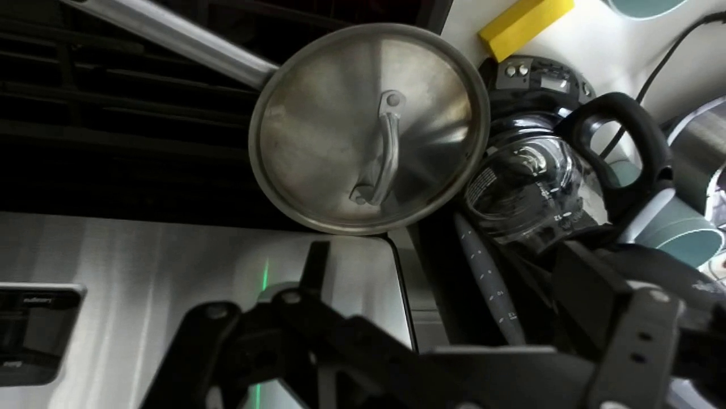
Q1. Please work out how wide the lid located at x=340, y=137 is. A rough figure will do.
A1. Around 19 cm.

Q2. Checking: how far is the lid located at x=340, y=137 from my camera right now? A rough figure will do.
A2. Around 32 cm.

Q3. The arched handle located at x=390, y=157 is how far from the camera? A rough figure will do.
A3. Around 30 cm.

